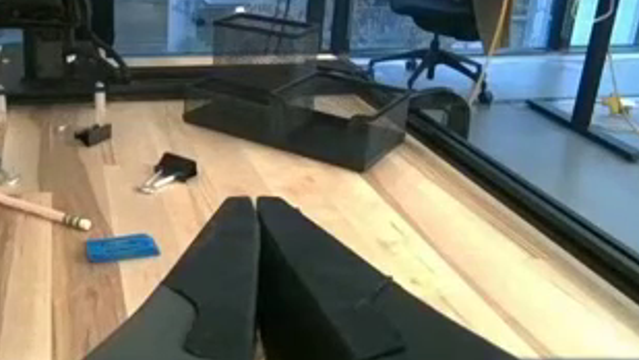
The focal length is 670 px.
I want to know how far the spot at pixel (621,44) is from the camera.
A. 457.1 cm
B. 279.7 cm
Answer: A
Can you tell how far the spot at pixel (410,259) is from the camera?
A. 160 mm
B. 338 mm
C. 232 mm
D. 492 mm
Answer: D
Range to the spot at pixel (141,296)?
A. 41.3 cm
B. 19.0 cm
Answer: A
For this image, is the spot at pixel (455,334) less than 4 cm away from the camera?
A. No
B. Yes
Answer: A
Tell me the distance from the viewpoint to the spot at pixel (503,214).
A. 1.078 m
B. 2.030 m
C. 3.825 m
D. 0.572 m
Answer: D
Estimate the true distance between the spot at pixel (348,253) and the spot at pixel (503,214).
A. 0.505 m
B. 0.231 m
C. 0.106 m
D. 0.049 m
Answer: A
